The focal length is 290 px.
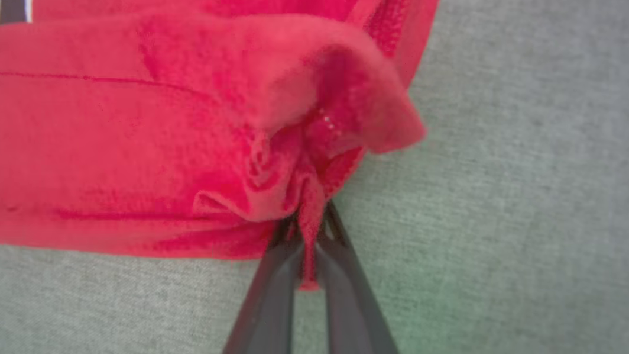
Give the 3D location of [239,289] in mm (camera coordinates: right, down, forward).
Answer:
(-27, 40, 101)

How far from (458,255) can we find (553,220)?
34mm

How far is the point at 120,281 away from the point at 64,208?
33mm

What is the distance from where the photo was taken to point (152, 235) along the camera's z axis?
97 millimetres

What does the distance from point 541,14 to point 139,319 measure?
176 millimetres

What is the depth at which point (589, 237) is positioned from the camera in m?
0.10

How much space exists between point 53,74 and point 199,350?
0.362 feet

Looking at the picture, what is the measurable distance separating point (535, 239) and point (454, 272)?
2.9 cm

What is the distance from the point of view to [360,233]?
98 mm

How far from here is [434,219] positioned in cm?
9.8

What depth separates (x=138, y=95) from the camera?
95 mm

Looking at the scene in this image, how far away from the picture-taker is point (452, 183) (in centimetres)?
9.7

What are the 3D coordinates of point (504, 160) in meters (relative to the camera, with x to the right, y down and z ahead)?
(0.062, -0.005, 0.096)

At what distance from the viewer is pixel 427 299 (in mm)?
100

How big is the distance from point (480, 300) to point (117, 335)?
0.441 feet

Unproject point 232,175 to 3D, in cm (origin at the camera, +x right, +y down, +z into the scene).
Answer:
(-2.7, -0.1, 9.5)

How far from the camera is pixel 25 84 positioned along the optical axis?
0.10m

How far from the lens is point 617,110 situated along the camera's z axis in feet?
0.31
